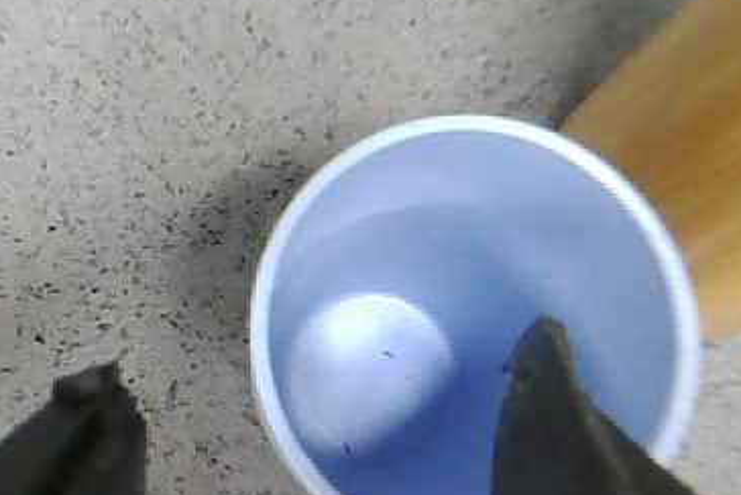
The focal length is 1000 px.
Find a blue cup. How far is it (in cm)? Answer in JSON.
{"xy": [450, 231], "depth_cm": 22.9}
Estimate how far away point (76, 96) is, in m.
0.281
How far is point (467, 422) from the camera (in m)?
0.257
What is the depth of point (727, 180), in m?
0.198
